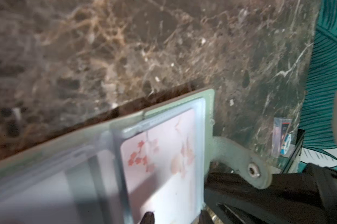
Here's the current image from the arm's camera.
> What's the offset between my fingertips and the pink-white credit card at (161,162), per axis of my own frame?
0.6cm left, 2.0cm up, 2.0cm forward.
